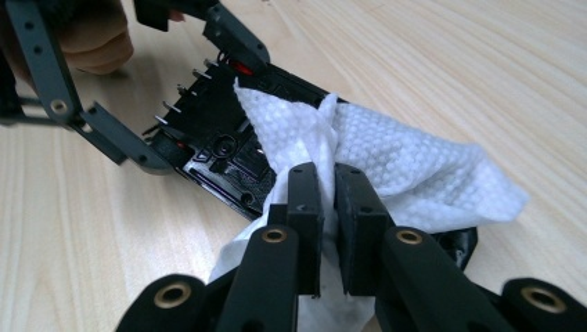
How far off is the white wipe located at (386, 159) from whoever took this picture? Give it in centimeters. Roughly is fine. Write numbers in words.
ten centimetres
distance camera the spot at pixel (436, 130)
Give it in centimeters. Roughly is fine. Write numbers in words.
sixteen centimetres
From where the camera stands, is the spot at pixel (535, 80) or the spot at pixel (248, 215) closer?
the spot at pixel (248, 215)
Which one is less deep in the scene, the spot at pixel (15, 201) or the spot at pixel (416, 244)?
the spot at pixel (416, 244)
